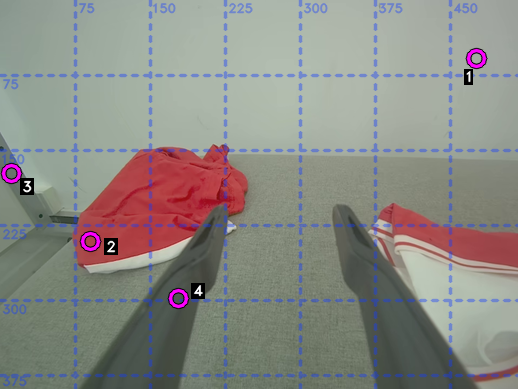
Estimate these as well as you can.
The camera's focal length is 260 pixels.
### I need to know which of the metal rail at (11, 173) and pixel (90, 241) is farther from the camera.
metal rail at (11, 173)

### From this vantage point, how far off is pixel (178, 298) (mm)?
70

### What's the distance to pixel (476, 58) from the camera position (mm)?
487

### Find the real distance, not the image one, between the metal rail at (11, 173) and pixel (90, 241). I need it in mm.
685

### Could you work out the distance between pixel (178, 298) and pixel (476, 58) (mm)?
686

